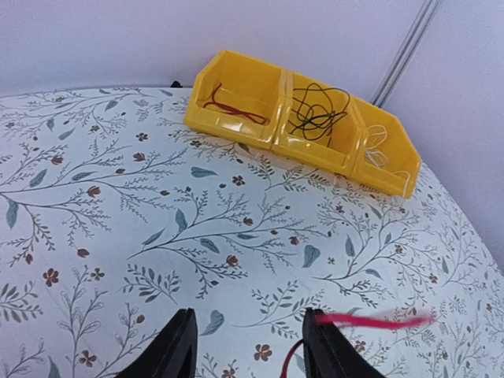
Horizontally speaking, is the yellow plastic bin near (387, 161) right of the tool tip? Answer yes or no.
yes
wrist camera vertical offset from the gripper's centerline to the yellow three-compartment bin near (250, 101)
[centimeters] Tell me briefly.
2.1cm up in the tool frame.
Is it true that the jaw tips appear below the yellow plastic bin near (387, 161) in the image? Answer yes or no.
Yes.
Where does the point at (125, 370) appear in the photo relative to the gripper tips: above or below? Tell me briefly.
In the photo, the point at (125, 370) is below the gripper tips.
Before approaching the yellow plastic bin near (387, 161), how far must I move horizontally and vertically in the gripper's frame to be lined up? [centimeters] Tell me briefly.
Move 24.3cm right and 6.1cm down.
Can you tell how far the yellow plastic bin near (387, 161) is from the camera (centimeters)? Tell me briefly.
Looks like 43.2cm.
